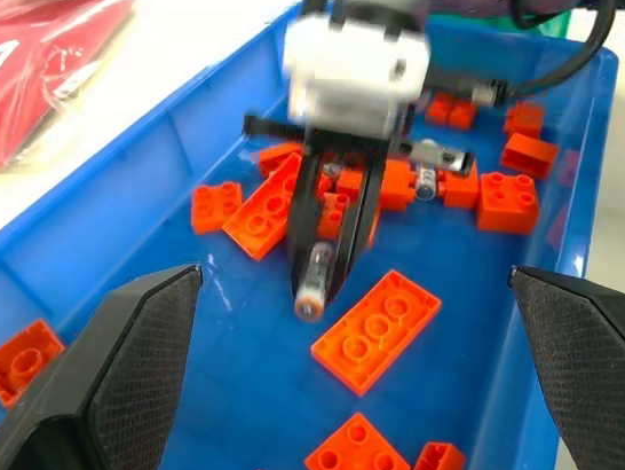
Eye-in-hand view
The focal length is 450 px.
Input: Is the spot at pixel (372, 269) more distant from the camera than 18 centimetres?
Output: yes
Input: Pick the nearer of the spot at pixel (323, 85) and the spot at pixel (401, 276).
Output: the spot at pixel (323, 85)
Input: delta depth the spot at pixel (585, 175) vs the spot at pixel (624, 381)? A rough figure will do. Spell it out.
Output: fourteen centimetres
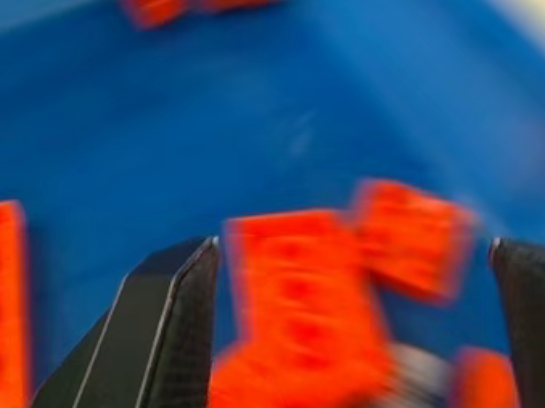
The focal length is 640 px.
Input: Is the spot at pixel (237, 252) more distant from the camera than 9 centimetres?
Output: yes
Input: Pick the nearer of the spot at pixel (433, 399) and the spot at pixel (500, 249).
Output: the spot at pixel (500, 249)
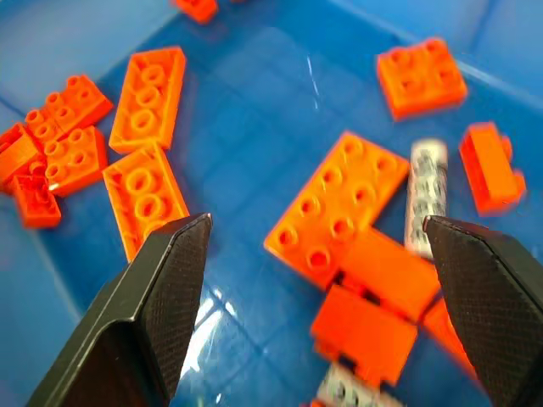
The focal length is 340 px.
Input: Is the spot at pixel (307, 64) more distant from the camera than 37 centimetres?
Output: no
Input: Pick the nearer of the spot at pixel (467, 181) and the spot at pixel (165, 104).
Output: the spot at pixel (467, 181)
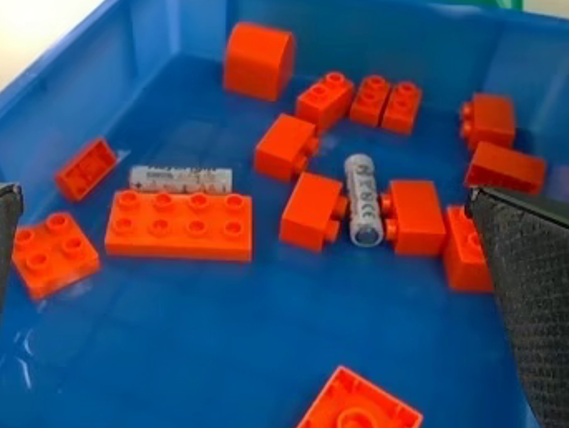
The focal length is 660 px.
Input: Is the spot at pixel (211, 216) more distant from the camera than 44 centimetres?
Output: no
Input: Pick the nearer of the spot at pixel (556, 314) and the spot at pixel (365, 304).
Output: the spot at pixel (556, 314)
